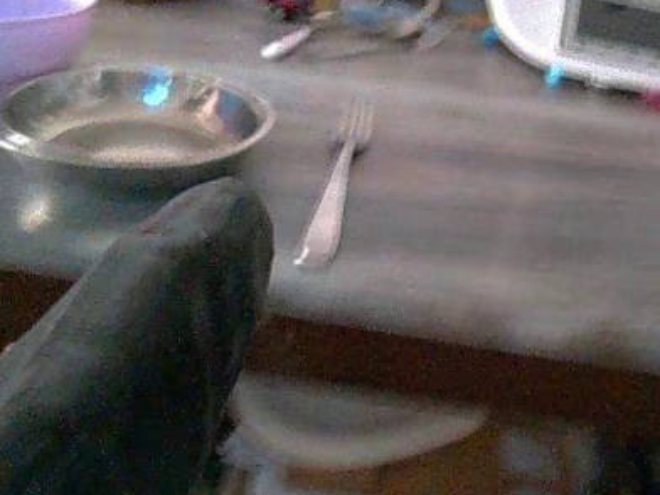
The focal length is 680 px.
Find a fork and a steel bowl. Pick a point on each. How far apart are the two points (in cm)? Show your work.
Fork: pixel (332, 186), depth ≈ 37.9 cm
Steel bowl: pixel (128, 118), depth ≈ 39.7 cm
Gap across the image ≈ 12.8 cm
Depth gap = 39.7 − 37.9 = 1.8 cm
Total distance = √(gap across the image² + depth gap²) = √(12.8² + 1.8²) = 12.9 cm
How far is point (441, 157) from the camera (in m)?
0.442
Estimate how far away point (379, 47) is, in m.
0.655
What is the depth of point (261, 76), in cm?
52.3
